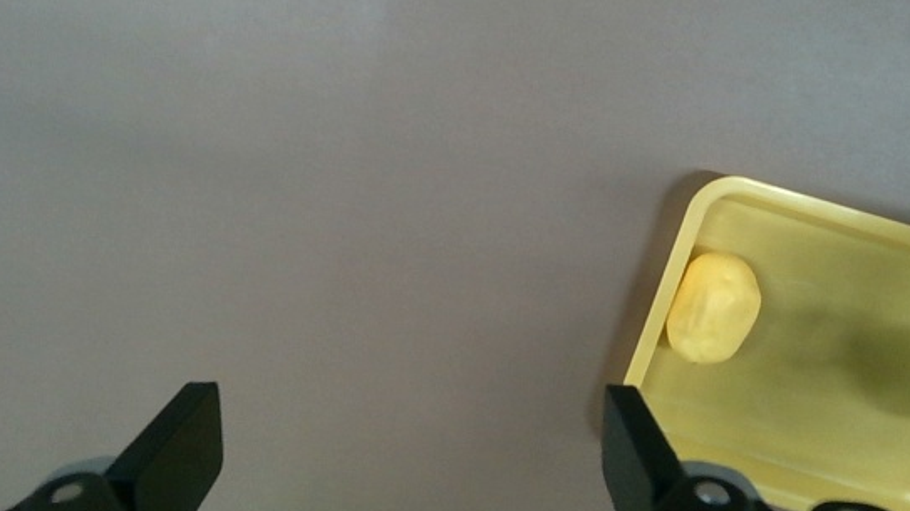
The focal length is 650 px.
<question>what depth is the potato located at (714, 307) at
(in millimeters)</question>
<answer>roughly 509 millimeters</answer>
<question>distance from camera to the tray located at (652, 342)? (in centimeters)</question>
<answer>roughly 54.3 centimeters</answer>
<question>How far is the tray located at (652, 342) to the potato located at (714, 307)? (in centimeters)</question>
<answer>roughly 6.3 centimeters</answer>
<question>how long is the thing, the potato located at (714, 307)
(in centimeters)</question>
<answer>roughly 9.1 centimeters</answer>
